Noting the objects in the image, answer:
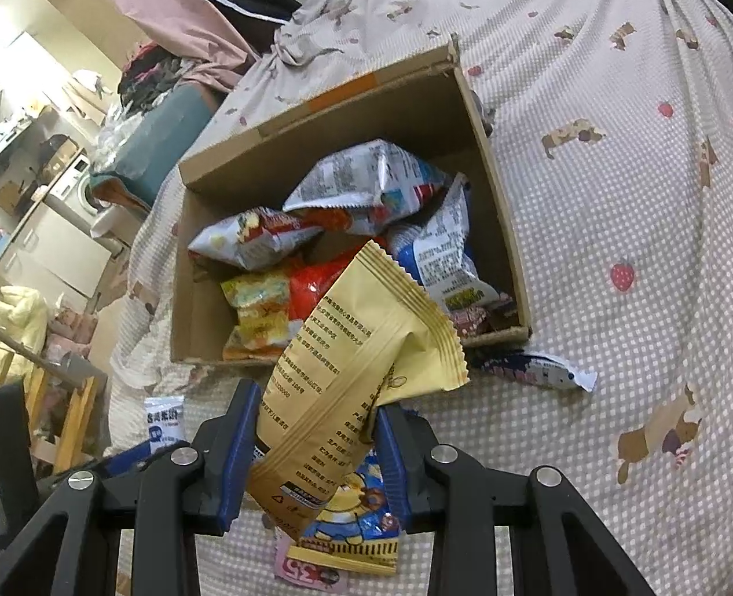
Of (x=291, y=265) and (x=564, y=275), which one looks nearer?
(x=564, y=275)

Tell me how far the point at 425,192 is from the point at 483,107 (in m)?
0.215

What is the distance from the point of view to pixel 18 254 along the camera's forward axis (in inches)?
59.53

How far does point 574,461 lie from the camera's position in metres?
0.176

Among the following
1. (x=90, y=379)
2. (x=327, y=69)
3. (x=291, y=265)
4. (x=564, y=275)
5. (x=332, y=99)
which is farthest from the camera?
(x=90, y=379)

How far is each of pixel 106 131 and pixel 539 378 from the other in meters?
1.174

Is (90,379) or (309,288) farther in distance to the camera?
(90,379)

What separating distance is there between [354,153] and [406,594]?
313 mm

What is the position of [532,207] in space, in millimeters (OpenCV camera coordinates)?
(152, -80, 291)

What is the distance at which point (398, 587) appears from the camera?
0.179 meters

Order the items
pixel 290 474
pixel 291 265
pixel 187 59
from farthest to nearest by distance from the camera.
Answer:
1. pixel 187 59
2. pixel 291 265
3. pixel 290 474

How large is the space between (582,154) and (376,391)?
1.054 ft

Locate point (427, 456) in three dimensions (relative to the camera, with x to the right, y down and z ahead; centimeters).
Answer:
(1.5, 3.7, 7.9)

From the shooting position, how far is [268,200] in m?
0.355

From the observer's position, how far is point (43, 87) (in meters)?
1.579

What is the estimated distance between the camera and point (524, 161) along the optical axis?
1.048 feet

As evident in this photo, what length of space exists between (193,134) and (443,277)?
0.717 meters

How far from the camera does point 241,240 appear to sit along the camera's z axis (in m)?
0.295

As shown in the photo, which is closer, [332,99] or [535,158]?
[535,158]

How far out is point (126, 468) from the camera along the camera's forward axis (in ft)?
0.664

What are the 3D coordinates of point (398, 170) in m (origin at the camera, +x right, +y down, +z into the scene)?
(0.026, -0.095, 0.257)

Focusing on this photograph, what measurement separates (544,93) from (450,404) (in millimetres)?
369

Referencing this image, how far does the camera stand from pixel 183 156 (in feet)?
2.015
